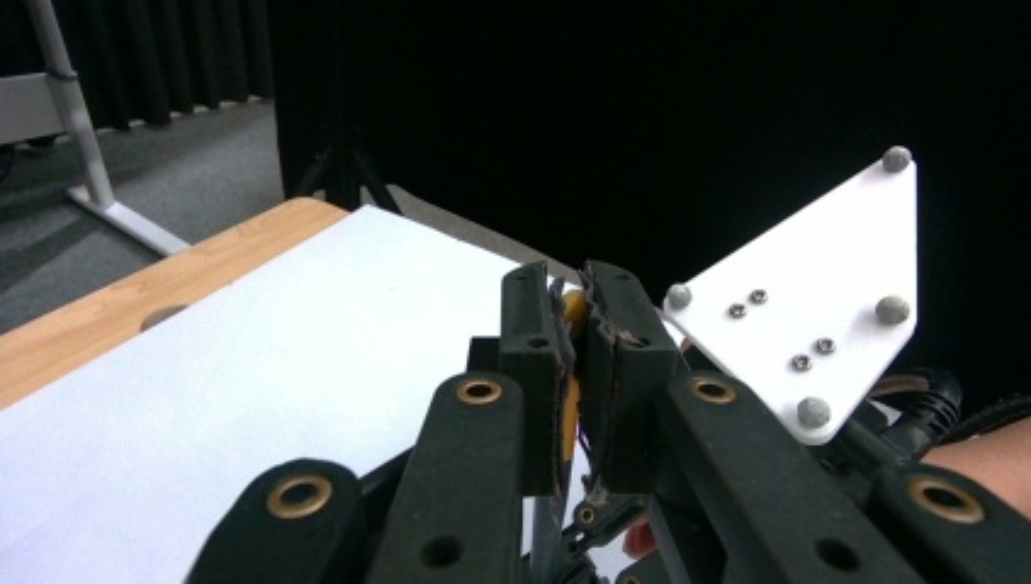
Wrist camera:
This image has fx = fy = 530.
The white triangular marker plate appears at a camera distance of 0.134 m.
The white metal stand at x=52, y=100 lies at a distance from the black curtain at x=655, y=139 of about 1.533 m.
